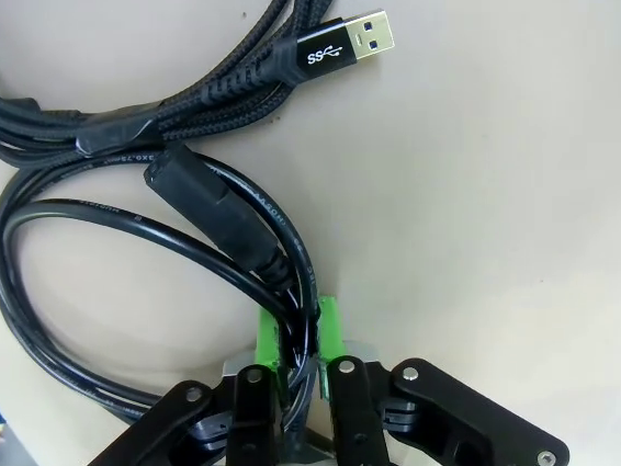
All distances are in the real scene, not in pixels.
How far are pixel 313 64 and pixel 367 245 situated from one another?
0.245 feet

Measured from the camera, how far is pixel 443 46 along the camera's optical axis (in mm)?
122

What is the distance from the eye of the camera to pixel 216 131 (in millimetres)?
123

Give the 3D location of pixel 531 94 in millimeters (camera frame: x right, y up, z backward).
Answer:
(84, 52, -128)

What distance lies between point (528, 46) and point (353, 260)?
10.8cm

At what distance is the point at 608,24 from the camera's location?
0.114 m

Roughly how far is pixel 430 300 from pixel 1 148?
7.38 inches

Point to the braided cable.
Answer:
[229,63]

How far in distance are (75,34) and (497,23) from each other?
15.4 centimetres

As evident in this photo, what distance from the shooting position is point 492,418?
83 millimetres

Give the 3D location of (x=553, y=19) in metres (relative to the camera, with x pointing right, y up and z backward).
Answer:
(0.092, 0.081, -0.115)

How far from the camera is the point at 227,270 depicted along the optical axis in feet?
0.441

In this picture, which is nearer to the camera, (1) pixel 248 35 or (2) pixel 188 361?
(1) pixel 248 35

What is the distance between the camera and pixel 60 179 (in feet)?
0.447

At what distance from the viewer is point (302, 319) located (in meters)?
0.145

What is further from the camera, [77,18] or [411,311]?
[411,311]

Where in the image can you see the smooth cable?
(213, 206)

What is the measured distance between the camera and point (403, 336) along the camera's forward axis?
173 mm

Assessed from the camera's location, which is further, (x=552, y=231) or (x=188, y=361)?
(x=188, y=361)
